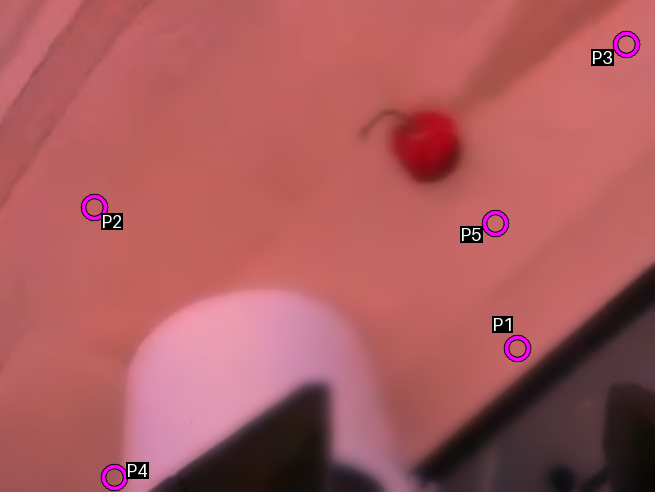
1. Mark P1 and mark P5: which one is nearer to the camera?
mark P5
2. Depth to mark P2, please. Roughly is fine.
24 centimetres
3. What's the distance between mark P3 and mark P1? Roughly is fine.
14 centimetres
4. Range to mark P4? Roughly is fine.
32 centimetres
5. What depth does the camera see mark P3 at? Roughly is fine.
24 centimetres
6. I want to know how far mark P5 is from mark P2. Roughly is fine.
14 centimetres
